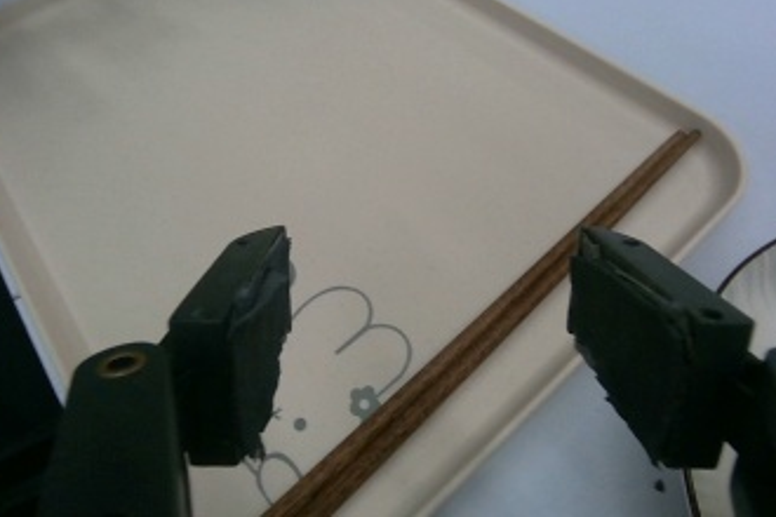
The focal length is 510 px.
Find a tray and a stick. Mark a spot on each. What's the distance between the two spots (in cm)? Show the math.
Tray: pixel (210, 97), depth: about 27.4 cm
Stick: pixel (337, 475), depth: about 16.9 cm
Gap across the image: about 17.3 cm
Depth gap = 27.4 - 16.9 = 10.5 cm
Straight-line distance = sqrt(gap across the image^2 + depth gap^2) = sqrt(17.3^2 + 10.5^2) = 20.2 cm
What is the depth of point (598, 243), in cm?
9.1
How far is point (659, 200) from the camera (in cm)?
21.1
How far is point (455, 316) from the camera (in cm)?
19.6
